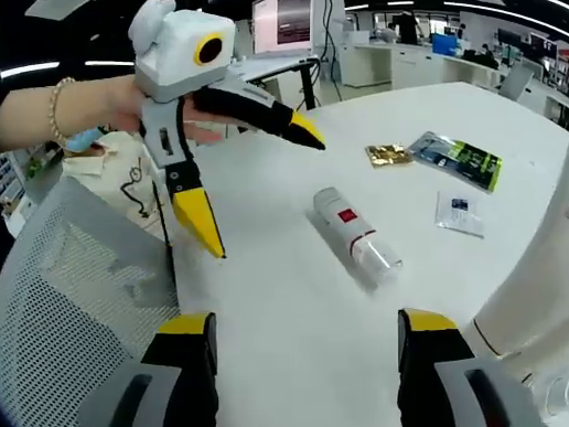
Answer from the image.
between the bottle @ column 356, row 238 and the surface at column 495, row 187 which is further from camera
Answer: The surface at column 495, row 187.
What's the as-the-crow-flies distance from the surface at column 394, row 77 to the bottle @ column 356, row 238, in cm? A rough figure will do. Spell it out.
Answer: Three hundred centimetres.
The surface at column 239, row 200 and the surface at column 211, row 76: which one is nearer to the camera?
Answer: The surface at column 211, row 76.
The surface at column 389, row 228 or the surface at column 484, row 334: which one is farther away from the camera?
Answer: The surface at column 389, row 228.
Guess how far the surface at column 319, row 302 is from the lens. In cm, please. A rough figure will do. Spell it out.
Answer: Nineteen centimetres.
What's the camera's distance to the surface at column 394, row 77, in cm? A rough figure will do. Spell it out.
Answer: Two hundred thirty-one centimetres.
